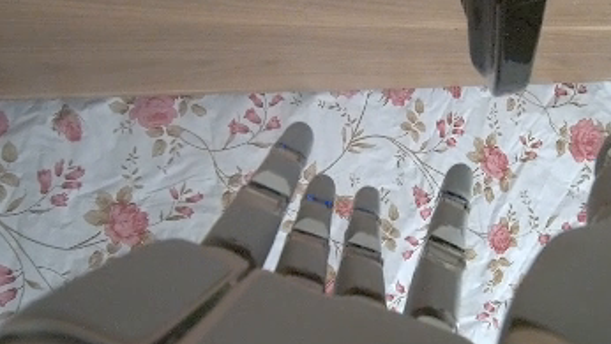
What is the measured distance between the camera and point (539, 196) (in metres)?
0.64

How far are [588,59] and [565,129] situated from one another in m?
0.13

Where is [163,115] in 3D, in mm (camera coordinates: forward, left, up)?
(657, 197, 74)

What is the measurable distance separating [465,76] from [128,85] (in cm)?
49.9

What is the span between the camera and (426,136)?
0.66 m

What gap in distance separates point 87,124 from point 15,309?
241mm

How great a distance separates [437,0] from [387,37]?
8.4 centimetres

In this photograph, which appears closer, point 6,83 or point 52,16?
point 52,16

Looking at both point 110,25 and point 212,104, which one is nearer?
point 110,25

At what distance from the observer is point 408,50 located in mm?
550

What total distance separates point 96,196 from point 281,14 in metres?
0.36

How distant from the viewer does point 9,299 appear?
0.60m

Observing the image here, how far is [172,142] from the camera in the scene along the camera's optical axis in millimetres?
651

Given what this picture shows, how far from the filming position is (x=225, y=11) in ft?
1.54

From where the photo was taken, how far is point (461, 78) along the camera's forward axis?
0.64 metres

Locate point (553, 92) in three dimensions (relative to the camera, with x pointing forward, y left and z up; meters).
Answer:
(0.675, -0.473, 0.145)

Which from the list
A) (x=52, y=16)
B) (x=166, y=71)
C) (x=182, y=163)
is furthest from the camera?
(x=182, y=163)

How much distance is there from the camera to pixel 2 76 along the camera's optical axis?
579 millimetres

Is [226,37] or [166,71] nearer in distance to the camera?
[226,37]

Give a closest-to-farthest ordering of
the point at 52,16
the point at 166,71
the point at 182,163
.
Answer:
the point at 52,16 < the point at 166,71 < the point at 182,163

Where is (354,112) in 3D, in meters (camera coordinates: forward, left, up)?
(0.666, -0.086, 0.093)

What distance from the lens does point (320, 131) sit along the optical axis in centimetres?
65.8

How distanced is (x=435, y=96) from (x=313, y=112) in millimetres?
215
